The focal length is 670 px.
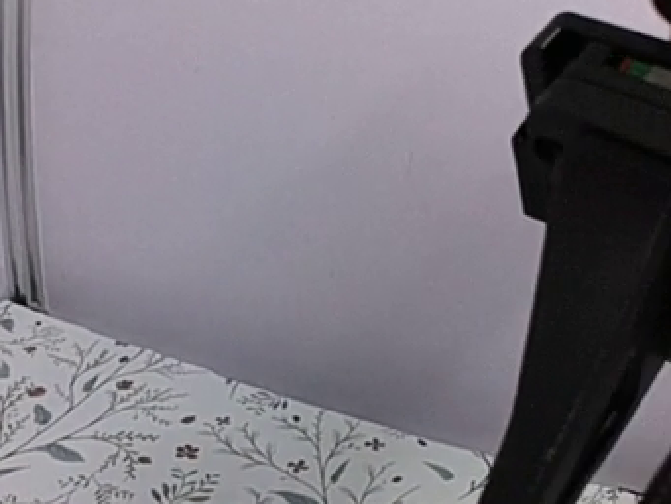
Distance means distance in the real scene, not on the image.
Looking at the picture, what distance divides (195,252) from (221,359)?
10.5 cm

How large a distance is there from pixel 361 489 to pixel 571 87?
37.1 centimetres

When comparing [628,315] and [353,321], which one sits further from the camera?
[353,321]

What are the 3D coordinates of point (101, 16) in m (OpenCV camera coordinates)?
(-0.218, -0.219, 0.574)

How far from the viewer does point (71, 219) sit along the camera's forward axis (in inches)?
25.96

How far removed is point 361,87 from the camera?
1.624ft

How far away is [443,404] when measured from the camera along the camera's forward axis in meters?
0.542

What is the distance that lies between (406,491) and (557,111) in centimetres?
37.0

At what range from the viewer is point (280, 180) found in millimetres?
545

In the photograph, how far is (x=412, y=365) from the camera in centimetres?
54.4

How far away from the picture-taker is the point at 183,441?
461 mm

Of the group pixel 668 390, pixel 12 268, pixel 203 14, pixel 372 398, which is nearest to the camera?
pixel 668 390

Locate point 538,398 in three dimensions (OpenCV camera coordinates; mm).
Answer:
(29, 21, 92)

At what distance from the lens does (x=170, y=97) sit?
56.7 centimetres

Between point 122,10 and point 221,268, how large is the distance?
252 mm

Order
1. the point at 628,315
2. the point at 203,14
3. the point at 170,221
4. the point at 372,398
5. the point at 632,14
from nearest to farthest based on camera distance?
the point at 628,315
the point at 632,14
the point at 203,14
the point at 372,398
the point at 170,221

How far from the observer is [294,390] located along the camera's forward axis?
601mm

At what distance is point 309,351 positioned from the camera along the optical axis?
58.2 centimetres

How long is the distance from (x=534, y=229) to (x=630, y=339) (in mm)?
393

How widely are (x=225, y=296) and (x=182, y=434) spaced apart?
16.4 centimetres

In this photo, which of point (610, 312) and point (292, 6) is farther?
point (292, 6)

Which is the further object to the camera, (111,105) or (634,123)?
(111,105)

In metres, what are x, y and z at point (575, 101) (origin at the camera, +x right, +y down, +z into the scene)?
(0.039, -0.025, 0.105)
